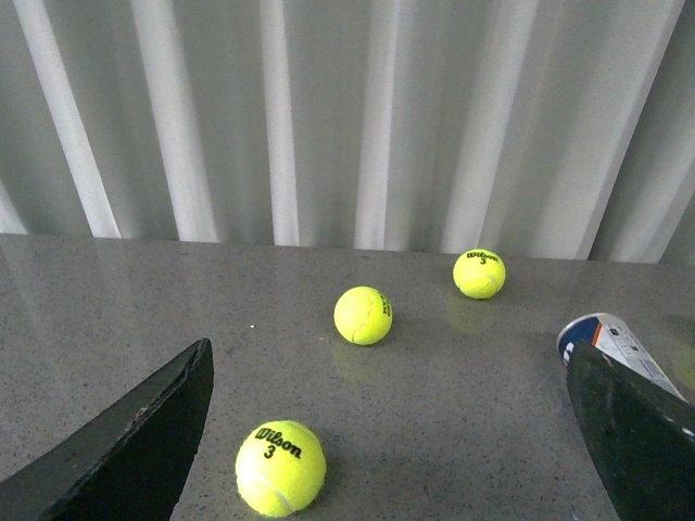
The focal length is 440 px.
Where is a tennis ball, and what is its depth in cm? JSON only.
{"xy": [280, 461], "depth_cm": 30.8}
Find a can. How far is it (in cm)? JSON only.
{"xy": [602, 330], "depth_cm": 42.3}
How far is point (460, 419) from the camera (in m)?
0.42
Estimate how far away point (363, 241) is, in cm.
70.8
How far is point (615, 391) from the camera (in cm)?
8.3
